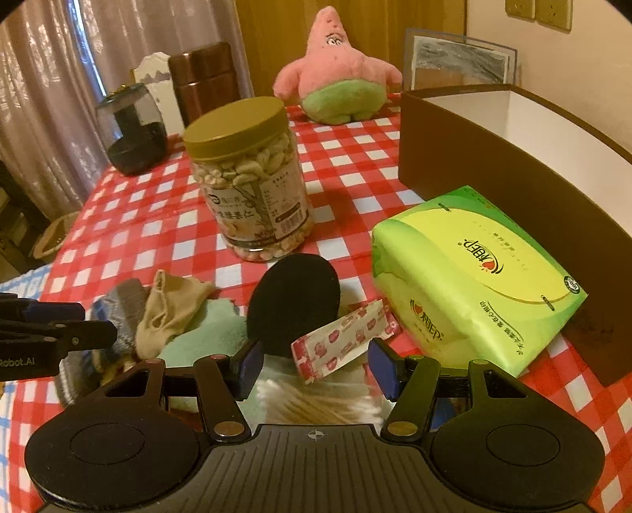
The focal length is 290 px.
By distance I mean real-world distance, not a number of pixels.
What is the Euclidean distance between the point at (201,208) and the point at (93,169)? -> 1571 millimeters
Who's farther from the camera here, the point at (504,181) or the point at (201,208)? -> The point at (201,208)
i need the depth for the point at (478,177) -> 229 millimeters
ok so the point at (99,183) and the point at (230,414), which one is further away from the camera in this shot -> The point at (99,183)
